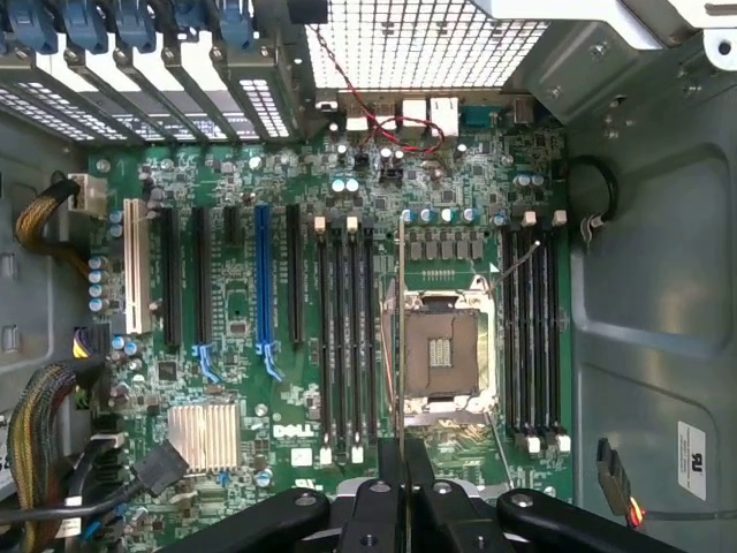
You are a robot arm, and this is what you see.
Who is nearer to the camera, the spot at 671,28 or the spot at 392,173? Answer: the spot at 671,28
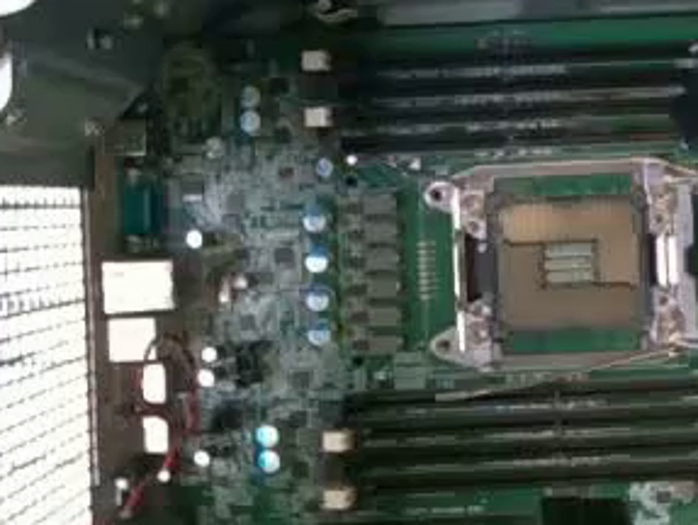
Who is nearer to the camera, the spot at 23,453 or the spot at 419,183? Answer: the spot at 23,453
